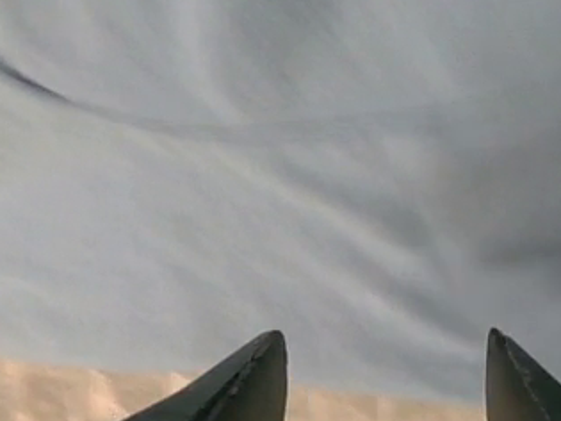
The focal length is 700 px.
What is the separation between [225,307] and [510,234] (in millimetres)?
96

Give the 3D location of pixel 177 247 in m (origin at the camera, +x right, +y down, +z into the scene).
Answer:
(-0.030, 0.011, 0.219)

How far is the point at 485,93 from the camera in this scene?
0.489ft

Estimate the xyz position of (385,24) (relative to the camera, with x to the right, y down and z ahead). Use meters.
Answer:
(0.023, -0.041, 0.155)

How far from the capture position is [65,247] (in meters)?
0.25

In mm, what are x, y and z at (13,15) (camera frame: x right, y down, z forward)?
(-72, -53, 213)

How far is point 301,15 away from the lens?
0.542ft

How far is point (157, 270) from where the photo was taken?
0.23 metres

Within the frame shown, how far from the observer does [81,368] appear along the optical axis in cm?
27.3

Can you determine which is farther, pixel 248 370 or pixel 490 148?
pixel 490 148

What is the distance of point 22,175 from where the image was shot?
0.793ft

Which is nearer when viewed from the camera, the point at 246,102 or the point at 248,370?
the point at 248,370

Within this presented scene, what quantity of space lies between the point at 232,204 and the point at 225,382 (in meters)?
0.09

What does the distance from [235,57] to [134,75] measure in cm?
3.4

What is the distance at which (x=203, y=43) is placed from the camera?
18.3 centimetres

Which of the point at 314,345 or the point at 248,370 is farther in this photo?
the point at 314,345

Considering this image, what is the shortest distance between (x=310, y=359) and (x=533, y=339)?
70mm

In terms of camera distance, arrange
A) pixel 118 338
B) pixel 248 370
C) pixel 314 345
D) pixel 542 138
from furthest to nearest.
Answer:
pixel 118 338 > pixel 314 345 > pixel 542 138 > pixel 248 370

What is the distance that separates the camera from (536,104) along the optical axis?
0.14 meters

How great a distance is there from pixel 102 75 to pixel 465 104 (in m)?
0.10

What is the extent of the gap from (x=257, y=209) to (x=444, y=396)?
73mm

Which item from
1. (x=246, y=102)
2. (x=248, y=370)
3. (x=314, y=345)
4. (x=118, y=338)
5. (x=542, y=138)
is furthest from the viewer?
(x=118, y=338)

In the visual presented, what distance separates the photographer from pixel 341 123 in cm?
17.1
